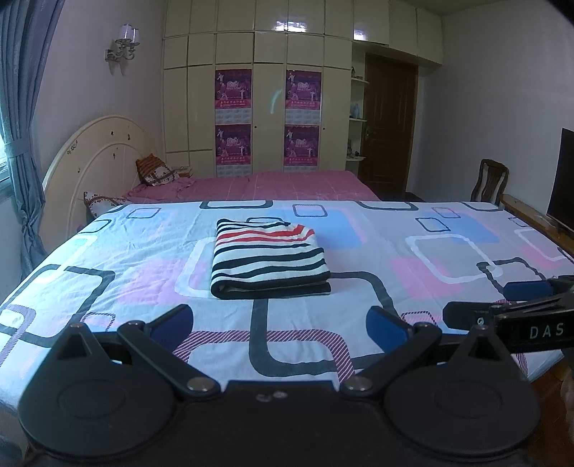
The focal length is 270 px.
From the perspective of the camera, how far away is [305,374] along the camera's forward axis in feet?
1.058

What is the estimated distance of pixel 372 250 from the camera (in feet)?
2.078

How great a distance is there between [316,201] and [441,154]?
2.863 m

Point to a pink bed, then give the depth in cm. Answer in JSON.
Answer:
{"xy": [280, 183], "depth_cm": 198.4}

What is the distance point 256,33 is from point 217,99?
0.852 metres

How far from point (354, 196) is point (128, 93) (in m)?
1.934

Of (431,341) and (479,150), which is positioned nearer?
(431,341)

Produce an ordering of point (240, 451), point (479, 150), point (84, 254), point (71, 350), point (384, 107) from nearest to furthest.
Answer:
point (240, 451), point (71, 350), point (84, 254), point (479, 150), point (384, 107)

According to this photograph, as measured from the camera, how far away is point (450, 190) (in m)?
2.727

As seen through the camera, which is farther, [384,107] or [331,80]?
[384,107]

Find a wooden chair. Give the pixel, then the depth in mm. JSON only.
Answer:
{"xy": [489, 179], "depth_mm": 2017}

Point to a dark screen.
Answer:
(561, 179)

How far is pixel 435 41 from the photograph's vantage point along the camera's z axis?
2241mm

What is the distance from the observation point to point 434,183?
302.7cm

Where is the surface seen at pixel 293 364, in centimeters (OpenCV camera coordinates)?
(1.6, 16.3, 33.8)

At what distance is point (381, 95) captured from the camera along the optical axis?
295.1 centimetres

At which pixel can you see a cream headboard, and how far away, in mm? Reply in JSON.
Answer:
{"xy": [93, 161], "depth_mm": 1250}

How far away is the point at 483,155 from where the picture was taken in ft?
6.821

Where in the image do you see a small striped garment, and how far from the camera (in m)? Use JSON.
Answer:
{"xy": [269, 260], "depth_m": 0.501}

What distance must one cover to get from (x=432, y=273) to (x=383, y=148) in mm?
3266

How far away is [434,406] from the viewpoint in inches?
1.83

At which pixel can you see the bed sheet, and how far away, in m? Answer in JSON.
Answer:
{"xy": [430, 258], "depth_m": 0.604}

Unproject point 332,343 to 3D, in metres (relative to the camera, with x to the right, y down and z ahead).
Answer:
(0.076, 0.146, 0.372)
